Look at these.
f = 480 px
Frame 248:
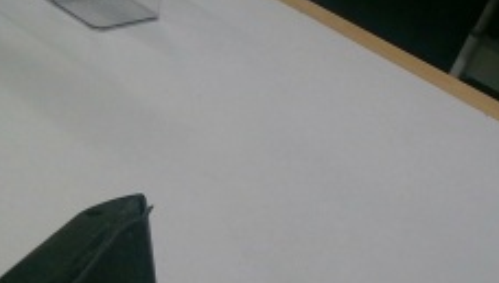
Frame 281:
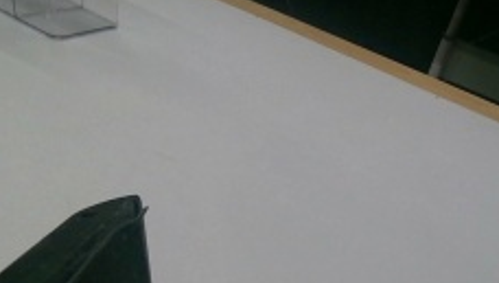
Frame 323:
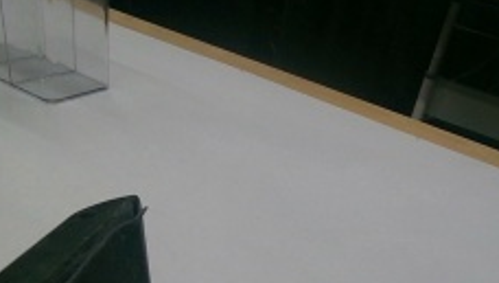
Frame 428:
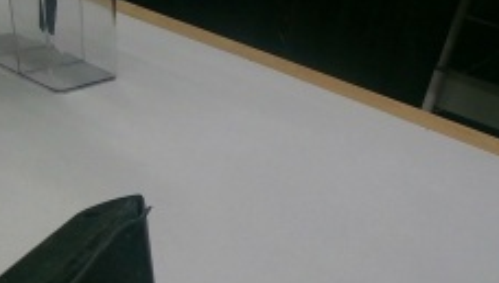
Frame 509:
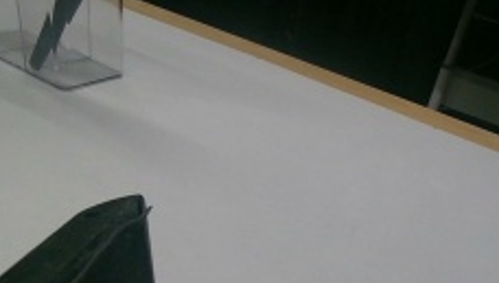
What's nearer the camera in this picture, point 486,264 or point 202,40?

point 486,264

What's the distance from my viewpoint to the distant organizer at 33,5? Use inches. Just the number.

14.3

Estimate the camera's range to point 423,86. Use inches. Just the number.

66.1

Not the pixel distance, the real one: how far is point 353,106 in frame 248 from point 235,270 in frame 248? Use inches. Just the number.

7.2

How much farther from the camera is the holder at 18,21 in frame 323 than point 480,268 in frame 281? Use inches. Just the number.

5.2

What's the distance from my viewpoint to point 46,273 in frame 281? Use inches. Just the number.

2.7

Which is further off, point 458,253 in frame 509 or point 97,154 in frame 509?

point 97,154 in frame 509

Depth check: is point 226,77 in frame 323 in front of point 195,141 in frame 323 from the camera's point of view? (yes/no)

no

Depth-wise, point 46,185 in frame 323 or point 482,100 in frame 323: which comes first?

point 46,185 in frame 323

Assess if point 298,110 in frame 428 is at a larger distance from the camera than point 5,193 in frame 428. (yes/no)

yes

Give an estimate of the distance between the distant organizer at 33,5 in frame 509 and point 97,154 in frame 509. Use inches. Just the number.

5.0

